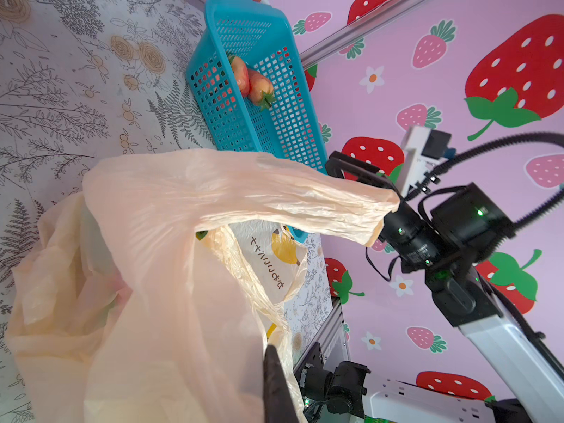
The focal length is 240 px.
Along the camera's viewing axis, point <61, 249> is 17cm out.
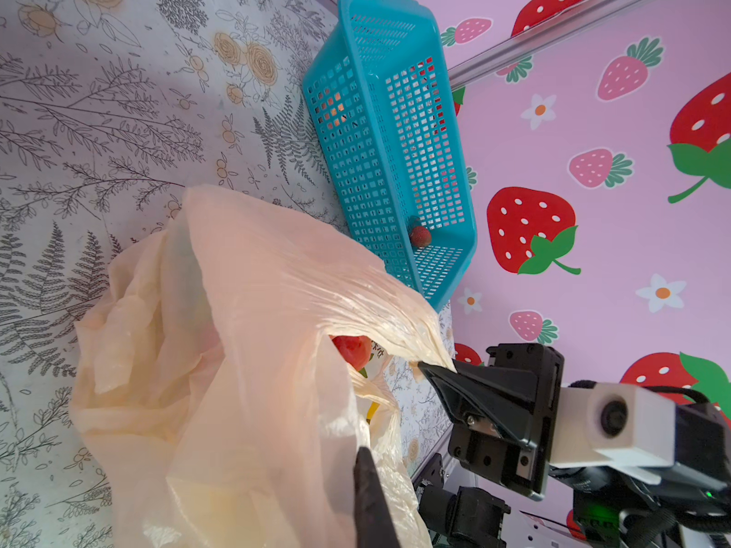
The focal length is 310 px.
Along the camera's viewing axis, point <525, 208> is 68cm out.
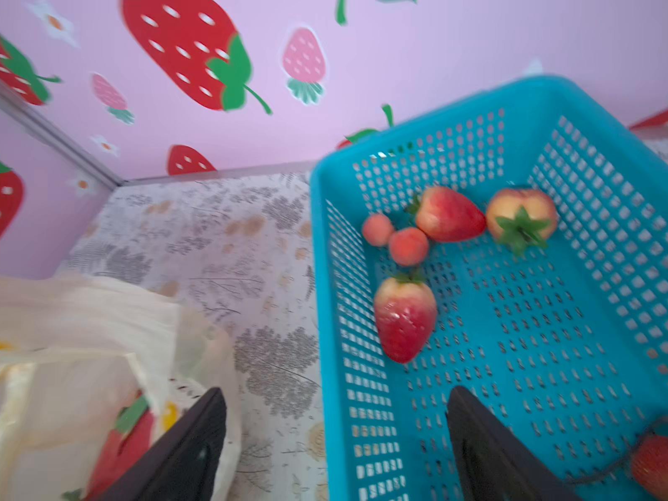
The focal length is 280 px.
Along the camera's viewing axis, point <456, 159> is 32cm out.
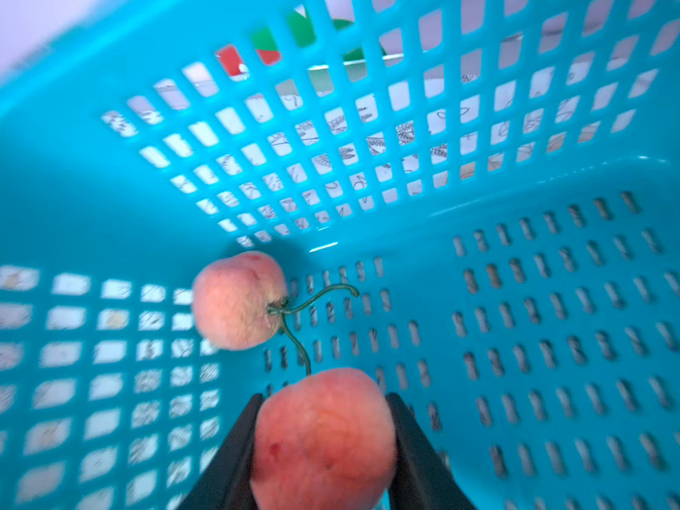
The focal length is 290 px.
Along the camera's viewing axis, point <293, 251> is 15cm out.
